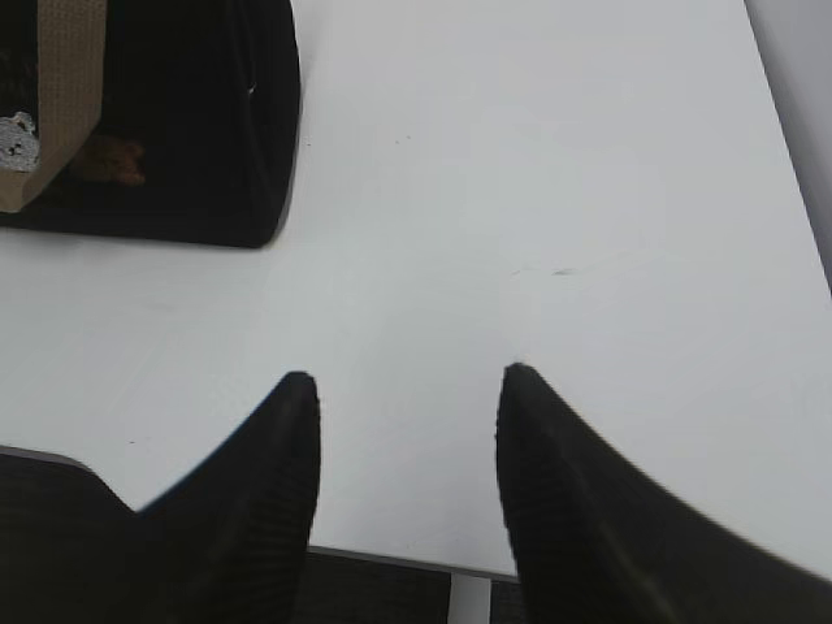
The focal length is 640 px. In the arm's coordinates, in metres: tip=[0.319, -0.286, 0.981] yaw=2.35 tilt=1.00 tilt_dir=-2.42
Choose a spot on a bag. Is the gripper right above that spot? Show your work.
Bag: pixel (186, 161)
Going straight down, the gripper lands at: (365, 586)
Offset right in the picture ~ -0.098 m
Offset up in the picture ~ 0.190 m
Picture right, in the arm's axes = (cos(yaw), sin(yaw)) = (cos(2.35), sin(2.35)) = (-0.703, 0.711)
Picture up, in the arm's axes = (-sin(yaw), cos(yaw)) = (-0.711, -0.703)
Move = offset right * picture right + offset up * picture up = -0.098 * (-0.703, 0.711) + 0.190 * (-0.711, -0.703) = (-0.066, -0.203) m
New position = tip + move = (0.319, -0.286) + (-0.066, -0.203) = (0.253, -0.489) m
Distance to move = sqrt((-0.066)**2 + (-0.203)**2) = 0.213 m
Lined up (within 0.02 m)? 0.213 >= 0.02, so no
